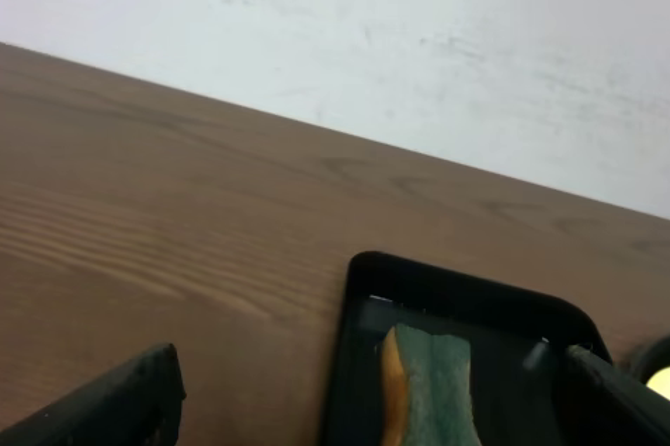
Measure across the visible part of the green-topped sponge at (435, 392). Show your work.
Real size ≈ 4.9 cm
Edges: (384, 392), (468, 392)
Size in the image = 468 - 384 = 84 px
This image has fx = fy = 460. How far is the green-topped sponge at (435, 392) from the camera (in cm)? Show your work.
Depth = focal length × real size / size in the image = 460 × 4.9 / 84 = 26.8 cm
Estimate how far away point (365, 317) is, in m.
0.335
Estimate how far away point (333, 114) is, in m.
0.573
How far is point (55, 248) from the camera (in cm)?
30.8
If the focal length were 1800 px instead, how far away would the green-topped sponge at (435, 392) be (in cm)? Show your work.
Depth = focal length × real size / size in the image = 1800 × 4.9 / 84 = 105.0 cm
